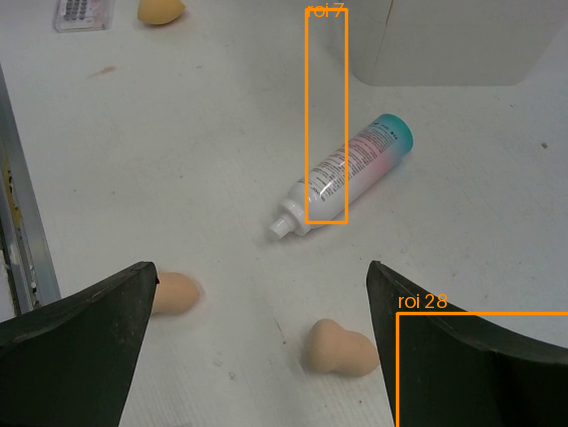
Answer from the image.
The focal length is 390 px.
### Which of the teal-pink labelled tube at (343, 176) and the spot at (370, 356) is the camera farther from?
teal-pink labelled tube at (343, 176)

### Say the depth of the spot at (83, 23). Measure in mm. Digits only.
476

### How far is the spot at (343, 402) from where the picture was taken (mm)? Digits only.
293

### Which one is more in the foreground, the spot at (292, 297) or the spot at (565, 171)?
spot at (292, 297)

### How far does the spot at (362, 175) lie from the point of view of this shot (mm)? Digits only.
342

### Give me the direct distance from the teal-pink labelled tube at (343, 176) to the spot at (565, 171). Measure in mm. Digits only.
236

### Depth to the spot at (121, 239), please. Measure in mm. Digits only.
351

